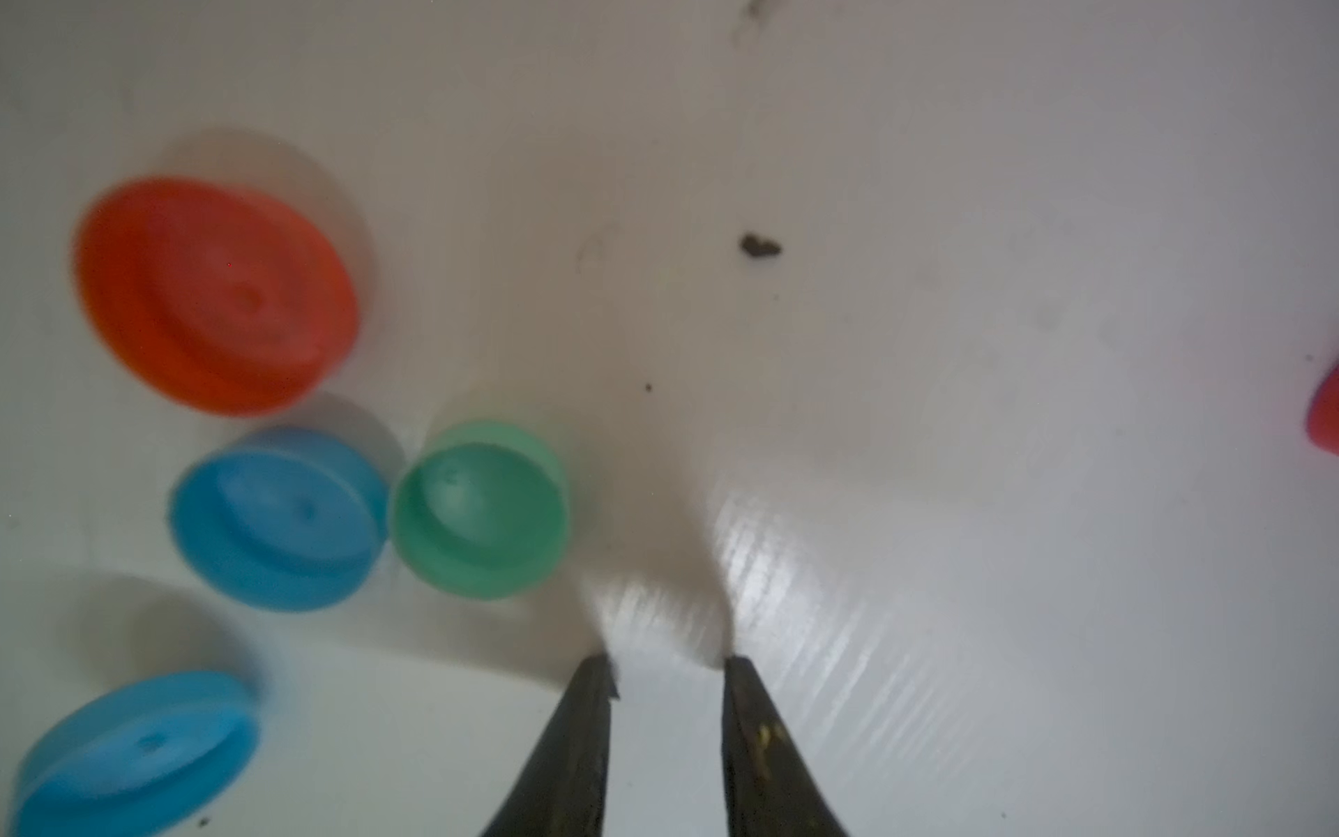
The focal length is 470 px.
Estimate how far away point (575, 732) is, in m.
0.07
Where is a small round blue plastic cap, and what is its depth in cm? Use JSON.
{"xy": [276, 515], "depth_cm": 6.9}
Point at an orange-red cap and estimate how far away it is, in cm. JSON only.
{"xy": [216, 289], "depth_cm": 5.9}
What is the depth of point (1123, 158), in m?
0.07
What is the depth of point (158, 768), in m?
0.08
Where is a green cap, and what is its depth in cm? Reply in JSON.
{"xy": [481, 513], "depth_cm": 7.4}
